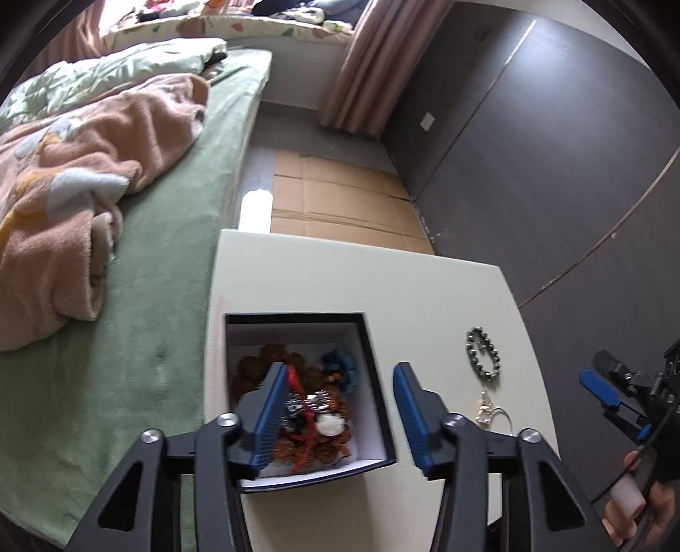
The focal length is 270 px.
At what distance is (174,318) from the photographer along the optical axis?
8.16 inches

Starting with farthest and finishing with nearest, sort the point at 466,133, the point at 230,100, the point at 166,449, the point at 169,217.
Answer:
1. the point at 466,133
2. the point at 230,100
3. the point at 169,217
4. the point at 166,449

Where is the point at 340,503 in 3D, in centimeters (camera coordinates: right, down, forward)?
(0.0, 18.2, 15.9)

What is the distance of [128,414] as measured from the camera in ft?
0.469

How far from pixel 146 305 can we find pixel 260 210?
809mm

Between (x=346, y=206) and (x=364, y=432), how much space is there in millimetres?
1036

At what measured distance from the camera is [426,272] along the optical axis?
0.351 meters

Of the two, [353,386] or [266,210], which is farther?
[266,210]

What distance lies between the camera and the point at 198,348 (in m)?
0.203

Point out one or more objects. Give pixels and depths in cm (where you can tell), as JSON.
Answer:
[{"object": "green sheet", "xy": [162, 266], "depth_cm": 22.9}, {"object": "open black box", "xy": [364, 425], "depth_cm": 18.2}, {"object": "white table", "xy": [381, 282], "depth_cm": 31.2}, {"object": "red cord", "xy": [308, 436]}, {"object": "dark beaded bracelet", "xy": [482, 352]}, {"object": "pale charm", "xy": [483, 414], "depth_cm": 25.1}]

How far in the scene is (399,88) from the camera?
1.308 meters

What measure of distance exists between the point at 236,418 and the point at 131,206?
318 mm

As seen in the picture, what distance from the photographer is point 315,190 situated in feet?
3.696

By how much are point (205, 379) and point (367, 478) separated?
159 millimetres

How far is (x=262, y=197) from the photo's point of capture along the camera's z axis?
3.278ft

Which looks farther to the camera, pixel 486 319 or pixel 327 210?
pixel 327 210

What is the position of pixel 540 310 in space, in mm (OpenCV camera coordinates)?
(590, 88, 626)

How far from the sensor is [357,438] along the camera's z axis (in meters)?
0.189
